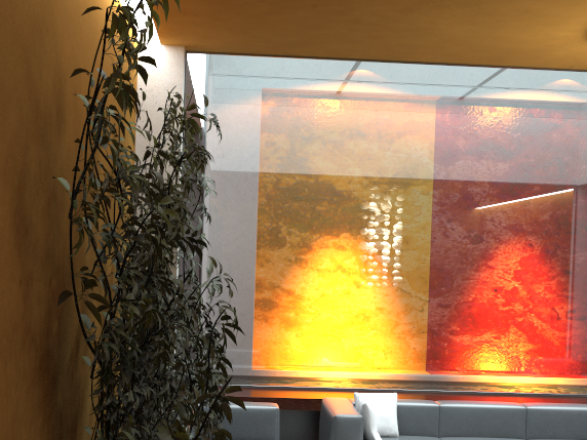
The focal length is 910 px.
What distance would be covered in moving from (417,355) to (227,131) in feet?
9.27

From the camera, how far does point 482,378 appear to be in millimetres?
8817

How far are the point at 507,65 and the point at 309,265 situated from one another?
152 inches

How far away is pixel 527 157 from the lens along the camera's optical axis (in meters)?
8.94

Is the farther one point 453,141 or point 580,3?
point 453,141

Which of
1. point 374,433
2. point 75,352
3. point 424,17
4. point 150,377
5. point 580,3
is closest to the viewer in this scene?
point 150,377

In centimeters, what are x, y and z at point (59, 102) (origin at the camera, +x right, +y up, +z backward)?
(-72, 36, -282)

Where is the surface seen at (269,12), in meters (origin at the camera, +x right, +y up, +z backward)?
(-0.11, 0.97, -4.34)

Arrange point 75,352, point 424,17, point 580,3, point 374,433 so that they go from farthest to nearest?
point 374,433
point 424,17
point 580,3
point 75,352

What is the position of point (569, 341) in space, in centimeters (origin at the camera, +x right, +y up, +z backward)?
(270, -119, -889)

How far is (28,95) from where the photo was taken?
2399 mm

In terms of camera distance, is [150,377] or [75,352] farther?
[75,352]

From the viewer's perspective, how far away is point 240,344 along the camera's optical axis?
28.4 ft

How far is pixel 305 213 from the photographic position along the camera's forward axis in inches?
345

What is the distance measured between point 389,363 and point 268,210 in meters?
1.89

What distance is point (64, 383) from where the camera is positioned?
301 cm

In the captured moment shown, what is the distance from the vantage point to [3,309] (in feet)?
7.14

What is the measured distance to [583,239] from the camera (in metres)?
8.94

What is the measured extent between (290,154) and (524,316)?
277cm

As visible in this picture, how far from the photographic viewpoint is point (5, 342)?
7.22ft

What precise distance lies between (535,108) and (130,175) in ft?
22.7

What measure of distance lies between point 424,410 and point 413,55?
11.8ft

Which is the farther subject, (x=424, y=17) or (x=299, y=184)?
(x=299, y=184)
